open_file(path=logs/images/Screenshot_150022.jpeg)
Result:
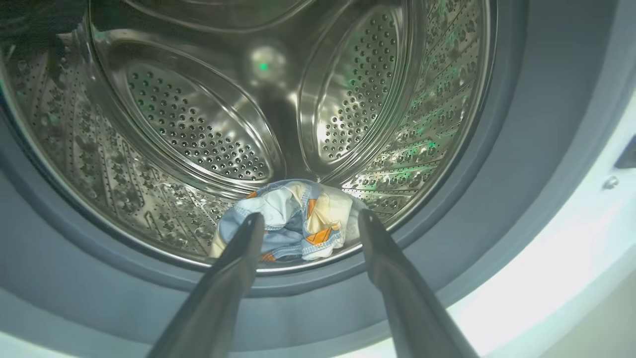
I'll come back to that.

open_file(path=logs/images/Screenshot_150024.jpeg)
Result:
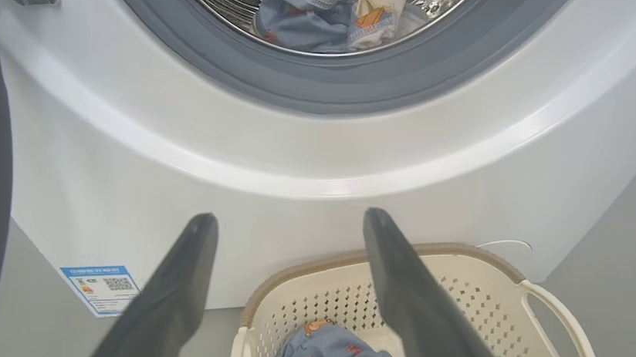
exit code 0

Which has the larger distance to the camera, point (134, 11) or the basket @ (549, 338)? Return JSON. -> {"value": "basket @ (549, 338)"}
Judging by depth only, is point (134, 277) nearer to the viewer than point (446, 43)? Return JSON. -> {"value": false}
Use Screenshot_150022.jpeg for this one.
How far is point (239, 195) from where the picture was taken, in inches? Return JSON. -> {"value_in": 18.7}
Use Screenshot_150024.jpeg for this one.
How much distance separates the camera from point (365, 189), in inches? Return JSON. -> {"value_in": 13.4}
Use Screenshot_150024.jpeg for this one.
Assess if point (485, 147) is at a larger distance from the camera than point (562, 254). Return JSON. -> {"value": false}
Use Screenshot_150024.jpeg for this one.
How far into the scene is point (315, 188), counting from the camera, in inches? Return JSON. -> {"value_in": 13.2}
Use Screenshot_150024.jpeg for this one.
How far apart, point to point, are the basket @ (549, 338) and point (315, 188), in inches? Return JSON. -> {"value_in": 10.4}
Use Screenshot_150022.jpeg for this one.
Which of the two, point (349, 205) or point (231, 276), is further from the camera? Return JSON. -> {"value": "point (349, 205)"}
